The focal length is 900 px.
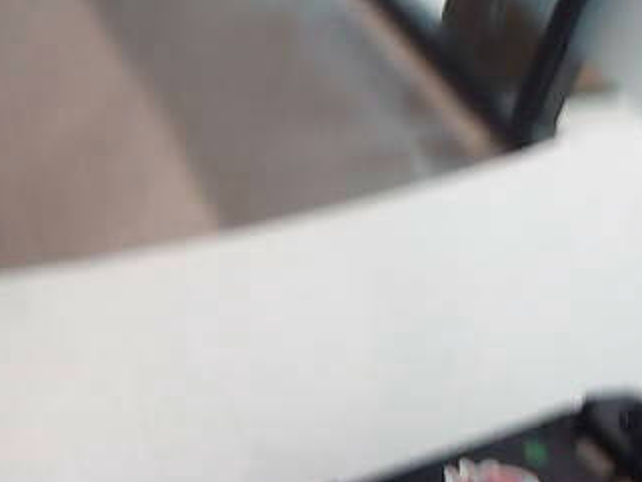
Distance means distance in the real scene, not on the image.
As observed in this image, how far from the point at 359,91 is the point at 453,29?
30.2 cm

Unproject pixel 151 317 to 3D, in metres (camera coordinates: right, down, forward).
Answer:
(-0.090, 0.040, 0.473)

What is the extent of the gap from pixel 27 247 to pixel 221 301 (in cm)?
110.8

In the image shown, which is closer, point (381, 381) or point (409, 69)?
point (381, 381)

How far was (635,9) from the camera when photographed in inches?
64.31

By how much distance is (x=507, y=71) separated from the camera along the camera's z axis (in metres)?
2.03

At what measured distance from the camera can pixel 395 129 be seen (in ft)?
6.54

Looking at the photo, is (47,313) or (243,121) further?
(243,121)

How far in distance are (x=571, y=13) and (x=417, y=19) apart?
1.754ft

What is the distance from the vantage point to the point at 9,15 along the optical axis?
6.624 feet

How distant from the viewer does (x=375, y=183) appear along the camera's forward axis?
6.031 ft

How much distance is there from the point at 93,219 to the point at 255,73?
0.62 meters

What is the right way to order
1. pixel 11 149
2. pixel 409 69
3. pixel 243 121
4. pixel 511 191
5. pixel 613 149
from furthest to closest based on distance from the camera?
pixel 409 69, pixel 243 121, pixel 11 149, pixel 613 149, pixel 511 191

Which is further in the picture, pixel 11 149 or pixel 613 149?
pixel 11 149

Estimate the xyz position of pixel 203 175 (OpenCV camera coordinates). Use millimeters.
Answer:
(-227, -127, 1747)

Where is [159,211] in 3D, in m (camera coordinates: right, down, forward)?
(-0.295, -0.055, 1.646)

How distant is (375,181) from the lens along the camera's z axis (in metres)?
1.84

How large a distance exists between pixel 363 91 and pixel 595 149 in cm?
142.2

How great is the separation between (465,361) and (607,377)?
83mm

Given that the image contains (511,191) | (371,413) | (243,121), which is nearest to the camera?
(371,413)

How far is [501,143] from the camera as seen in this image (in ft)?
6.65

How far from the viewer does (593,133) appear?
2.313 ft

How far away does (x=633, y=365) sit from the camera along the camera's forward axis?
0.53 m
